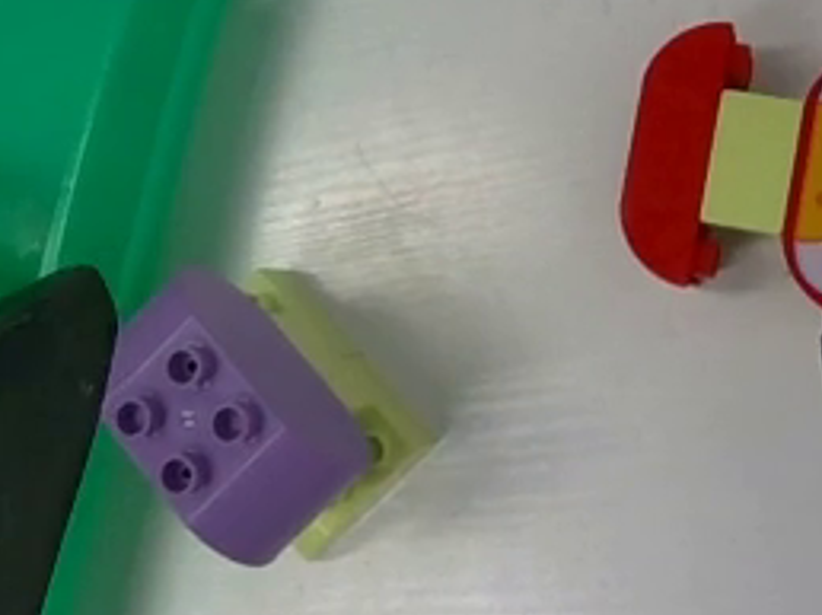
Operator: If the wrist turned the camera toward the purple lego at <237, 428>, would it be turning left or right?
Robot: left
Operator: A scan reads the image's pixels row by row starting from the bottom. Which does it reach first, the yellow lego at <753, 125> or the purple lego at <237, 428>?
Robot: the purple lego
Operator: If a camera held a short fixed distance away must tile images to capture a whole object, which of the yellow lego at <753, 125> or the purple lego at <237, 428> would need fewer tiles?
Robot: the yellow lego
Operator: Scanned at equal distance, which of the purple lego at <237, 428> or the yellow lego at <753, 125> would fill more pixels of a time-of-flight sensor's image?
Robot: the purple lego
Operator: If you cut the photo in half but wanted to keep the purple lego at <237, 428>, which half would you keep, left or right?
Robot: left
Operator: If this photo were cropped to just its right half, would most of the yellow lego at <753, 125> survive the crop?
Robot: yes
